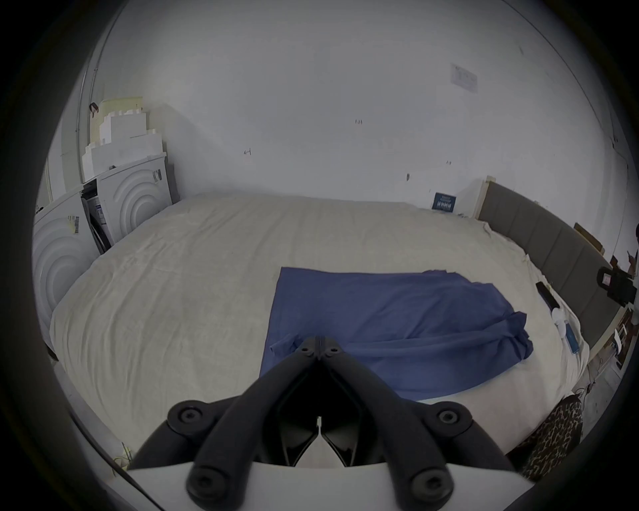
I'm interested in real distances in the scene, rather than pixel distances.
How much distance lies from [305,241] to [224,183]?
878 millimetres

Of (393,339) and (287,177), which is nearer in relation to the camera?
(393,339)

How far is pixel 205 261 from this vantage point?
0.476 meters

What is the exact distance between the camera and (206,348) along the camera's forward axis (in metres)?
0.277

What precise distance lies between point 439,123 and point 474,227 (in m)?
0.656

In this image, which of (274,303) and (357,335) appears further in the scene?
(274,303)

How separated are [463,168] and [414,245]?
870 mm

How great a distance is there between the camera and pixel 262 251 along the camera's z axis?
0.531 metres

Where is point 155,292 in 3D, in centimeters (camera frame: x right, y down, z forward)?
(-42.0, 9.4, 35.4)

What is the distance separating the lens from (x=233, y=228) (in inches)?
25.67

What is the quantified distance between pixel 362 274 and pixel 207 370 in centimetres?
40.5

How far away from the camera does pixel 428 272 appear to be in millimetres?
492

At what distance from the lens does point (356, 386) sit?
62mm

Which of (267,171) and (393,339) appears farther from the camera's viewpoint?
(267,171)

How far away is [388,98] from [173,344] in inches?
52.72

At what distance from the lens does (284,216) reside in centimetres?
76.3

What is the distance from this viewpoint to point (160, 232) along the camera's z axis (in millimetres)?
608

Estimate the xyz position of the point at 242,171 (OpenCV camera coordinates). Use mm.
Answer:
(-484, -533, 1042)

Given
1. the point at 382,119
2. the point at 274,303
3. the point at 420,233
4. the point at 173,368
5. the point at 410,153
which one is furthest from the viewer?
the point at 410,153

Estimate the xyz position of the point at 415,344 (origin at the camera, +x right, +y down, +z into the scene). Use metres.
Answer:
(0.178, 0.165, 0.300)

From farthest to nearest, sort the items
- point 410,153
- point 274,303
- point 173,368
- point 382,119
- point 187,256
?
point 410,153
point 382,119
point 187,256
point 274,303
point 173,368

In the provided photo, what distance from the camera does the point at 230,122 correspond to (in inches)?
34.19

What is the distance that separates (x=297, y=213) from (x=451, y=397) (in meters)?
0.800
